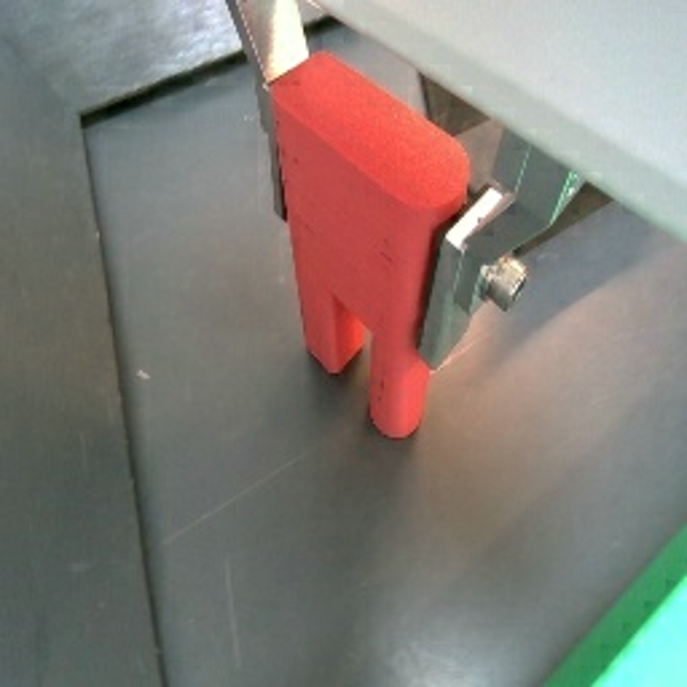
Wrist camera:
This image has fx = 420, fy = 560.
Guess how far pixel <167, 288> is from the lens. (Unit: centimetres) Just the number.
23.2
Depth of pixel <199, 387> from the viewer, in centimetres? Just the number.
20.3
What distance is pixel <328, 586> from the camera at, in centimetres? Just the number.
16.1
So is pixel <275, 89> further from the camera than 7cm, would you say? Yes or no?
yes
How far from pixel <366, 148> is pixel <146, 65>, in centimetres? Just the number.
26.6
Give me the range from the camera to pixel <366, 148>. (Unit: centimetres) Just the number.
11.8
